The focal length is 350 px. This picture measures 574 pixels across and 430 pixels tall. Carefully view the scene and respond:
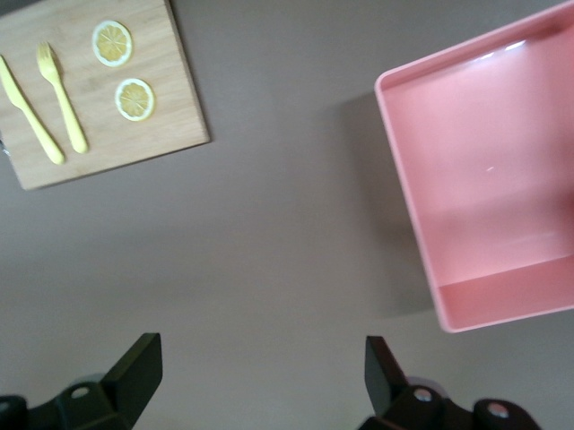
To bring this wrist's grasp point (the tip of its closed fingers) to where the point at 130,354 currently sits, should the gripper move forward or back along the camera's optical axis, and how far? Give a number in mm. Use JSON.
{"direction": "back", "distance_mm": 35}

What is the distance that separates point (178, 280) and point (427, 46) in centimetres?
50.7

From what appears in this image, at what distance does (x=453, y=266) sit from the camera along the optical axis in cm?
50.7

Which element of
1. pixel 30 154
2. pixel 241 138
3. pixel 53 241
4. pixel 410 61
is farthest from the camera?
pixel 53 241

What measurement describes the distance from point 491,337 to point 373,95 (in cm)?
40.5

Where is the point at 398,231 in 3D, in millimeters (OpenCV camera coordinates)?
(159, 22, 505)

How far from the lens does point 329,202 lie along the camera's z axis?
1.672 feet

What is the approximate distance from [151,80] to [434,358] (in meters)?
0.60

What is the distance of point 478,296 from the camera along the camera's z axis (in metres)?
0.47

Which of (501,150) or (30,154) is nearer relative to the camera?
(501,150)

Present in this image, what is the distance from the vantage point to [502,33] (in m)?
0.37

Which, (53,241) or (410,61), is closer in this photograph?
(410,61)

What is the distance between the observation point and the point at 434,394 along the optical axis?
0.10 m

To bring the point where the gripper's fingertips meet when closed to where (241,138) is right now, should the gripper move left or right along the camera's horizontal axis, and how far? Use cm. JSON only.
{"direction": "left", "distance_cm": 5.8}

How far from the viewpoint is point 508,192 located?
467 mm

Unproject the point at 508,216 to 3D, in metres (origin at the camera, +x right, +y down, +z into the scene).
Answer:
(0.302, 0.000, 0.476)

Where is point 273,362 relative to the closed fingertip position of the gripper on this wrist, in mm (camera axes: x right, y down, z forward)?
(-17, 194, 436)

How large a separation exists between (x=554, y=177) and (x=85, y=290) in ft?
2.48

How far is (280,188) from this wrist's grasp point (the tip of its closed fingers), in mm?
365

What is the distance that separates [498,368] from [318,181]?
16.12 inches

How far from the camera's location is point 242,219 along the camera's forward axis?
1.759 feet

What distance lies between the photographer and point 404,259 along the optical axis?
51.5 cm

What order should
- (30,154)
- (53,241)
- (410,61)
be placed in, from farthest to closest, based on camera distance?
(53,241) → (30,154) → (410,61)

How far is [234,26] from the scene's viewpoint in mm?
463

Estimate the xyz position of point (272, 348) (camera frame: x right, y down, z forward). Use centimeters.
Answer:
(-2.9, 22.5, 59.2)

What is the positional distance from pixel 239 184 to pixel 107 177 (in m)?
0.22
